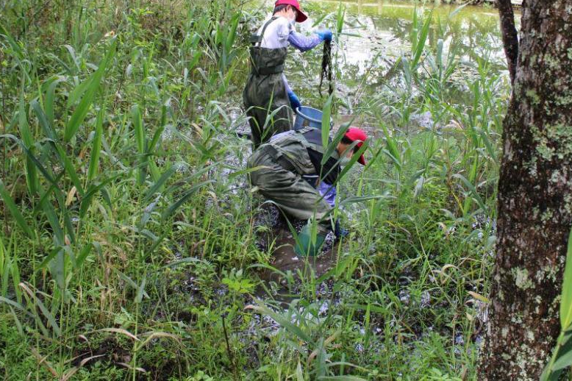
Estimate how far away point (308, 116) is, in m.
4.625
